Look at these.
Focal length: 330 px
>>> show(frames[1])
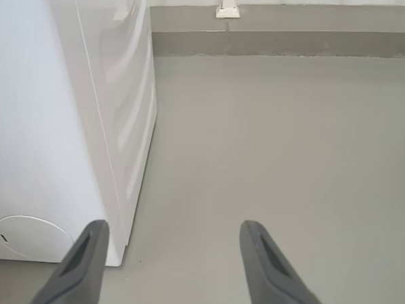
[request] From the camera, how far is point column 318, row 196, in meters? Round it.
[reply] 0.58
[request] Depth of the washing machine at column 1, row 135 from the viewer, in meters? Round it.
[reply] 0.29
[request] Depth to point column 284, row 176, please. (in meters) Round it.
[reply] 0.62
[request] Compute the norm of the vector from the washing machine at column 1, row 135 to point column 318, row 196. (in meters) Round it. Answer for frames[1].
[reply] 0.49
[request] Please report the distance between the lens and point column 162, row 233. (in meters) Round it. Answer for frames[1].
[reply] 0.51
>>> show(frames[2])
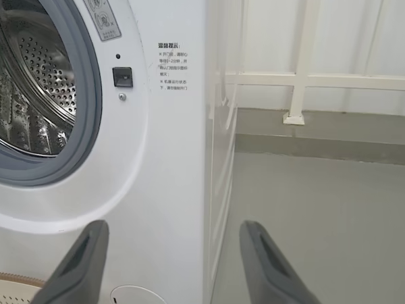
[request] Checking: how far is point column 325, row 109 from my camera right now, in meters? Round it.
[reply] 1.29
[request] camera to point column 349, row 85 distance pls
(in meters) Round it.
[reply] 1.10
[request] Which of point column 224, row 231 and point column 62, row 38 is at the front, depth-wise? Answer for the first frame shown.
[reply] point column 62, row 38
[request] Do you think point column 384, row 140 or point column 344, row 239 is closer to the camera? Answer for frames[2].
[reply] point column 344, row 239
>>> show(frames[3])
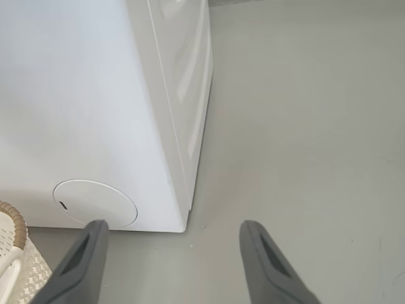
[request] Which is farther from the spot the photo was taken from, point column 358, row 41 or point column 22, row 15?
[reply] point column 358, row 41
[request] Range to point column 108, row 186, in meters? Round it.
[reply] 0.36
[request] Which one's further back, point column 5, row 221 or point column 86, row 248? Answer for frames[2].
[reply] point column 5, row 221
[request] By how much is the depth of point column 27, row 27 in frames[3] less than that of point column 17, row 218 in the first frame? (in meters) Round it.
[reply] 0.14
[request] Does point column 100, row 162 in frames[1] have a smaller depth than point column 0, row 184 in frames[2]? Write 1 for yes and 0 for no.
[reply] 1
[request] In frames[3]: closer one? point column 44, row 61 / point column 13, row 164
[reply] point column 44, row 61
